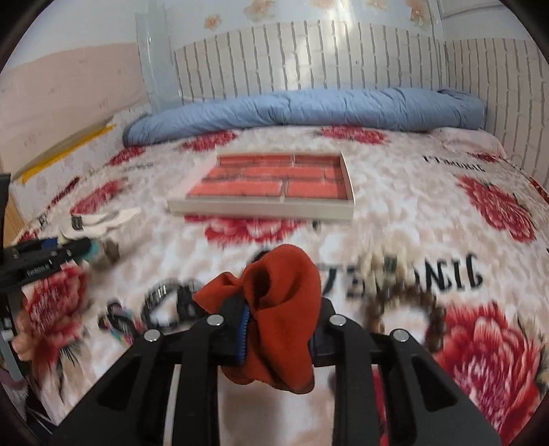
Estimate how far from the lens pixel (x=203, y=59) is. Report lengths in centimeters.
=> 101.3 centimeters
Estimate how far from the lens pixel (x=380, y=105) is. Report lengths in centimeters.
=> 71.6 centimeters
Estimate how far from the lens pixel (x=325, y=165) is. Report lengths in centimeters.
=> 47.7 centimeters
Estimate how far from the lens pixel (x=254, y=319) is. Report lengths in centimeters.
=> 8.6 centimeters
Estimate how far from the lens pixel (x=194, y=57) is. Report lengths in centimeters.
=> 100.2 centimeters
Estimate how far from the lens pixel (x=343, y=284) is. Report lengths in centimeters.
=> 22.4 centimeters
